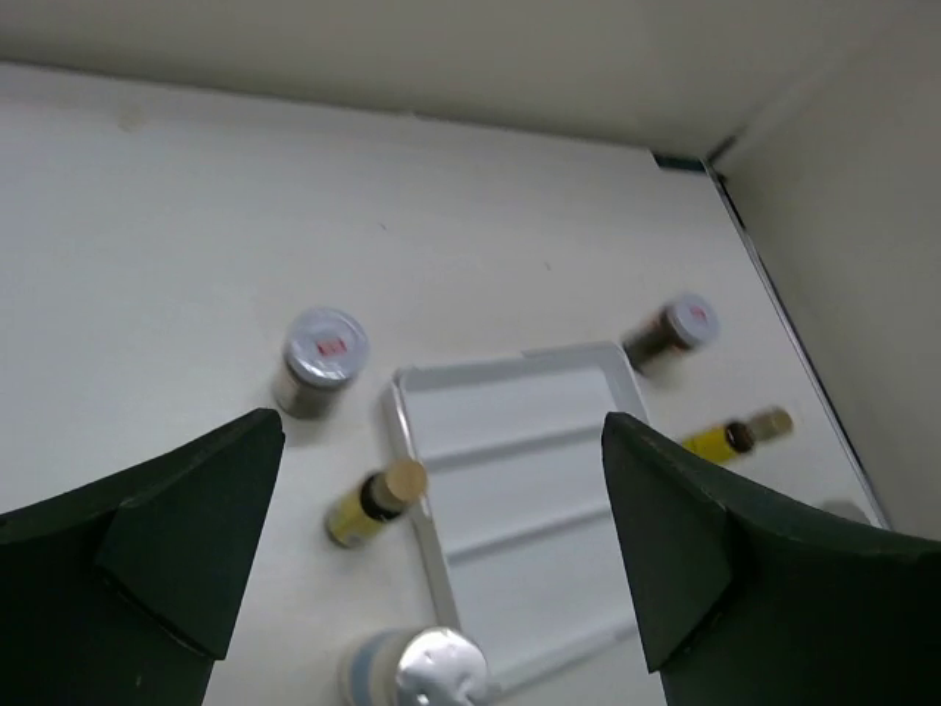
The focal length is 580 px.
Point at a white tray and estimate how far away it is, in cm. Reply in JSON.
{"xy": [515, 522], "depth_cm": 53.5}
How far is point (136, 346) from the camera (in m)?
0.473
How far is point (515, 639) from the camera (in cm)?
49.0
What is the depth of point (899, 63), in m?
0.775
